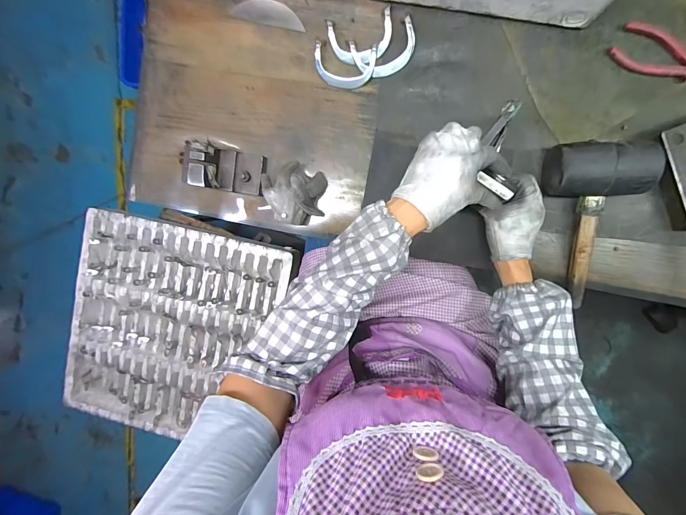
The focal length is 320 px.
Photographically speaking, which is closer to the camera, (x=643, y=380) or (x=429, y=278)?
(x=429, y=278)

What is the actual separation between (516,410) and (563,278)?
21.5 centimetres

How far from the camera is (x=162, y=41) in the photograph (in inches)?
20.75

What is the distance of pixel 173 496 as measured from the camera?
234 millimetres

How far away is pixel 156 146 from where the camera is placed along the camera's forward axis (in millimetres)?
524

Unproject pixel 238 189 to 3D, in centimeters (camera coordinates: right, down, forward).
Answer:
(-16.5, -10.7, 50.5)

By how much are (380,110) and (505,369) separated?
413 mm

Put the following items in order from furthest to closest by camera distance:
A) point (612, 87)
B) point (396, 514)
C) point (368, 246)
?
point (612, 87), point (368, 246), point (396, 514)

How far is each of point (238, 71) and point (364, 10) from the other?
216mm

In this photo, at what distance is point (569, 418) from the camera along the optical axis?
361 mm

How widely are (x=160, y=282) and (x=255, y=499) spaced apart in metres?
0.728

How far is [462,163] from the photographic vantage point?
1.074 ft

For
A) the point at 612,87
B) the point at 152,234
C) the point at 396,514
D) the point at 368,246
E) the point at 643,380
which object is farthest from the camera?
the point at 643,380

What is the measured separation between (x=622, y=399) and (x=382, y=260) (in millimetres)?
1518

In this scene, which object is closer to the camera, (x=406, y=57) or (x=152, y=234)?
(x=406, y=57)

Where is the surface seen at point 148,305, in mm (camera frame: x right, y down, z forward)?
(-500, 125, 824)

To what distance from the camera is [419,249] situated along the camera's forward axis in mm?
515

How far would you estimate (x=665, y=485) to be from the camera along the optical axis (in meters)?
1.267

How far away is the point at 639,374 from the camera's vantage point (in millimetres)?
1232

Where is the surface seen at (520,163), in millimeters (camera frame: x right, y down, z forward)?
(262, -139, 473)

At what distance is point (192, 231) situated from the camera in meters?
0.784

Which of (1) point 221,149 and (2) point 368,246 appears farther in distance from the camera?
(1) point 221,149

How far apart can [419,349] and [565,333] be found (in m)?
0.180
